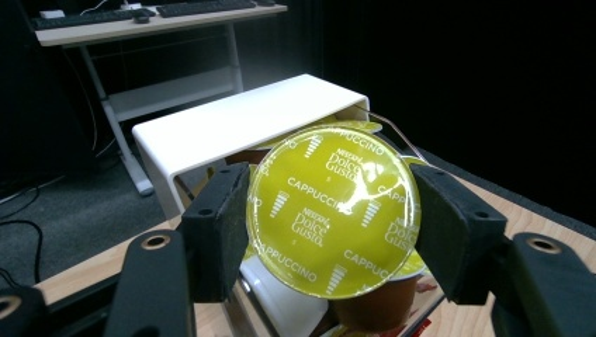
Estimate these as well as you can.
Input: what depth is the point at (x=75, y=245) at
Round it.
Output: 1.2 m.
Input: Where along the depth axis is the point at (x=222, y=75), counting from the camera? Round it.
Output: 1.8 m.
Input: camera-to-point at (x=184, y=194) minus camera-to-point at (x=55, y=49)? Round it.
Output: -1.3 m.
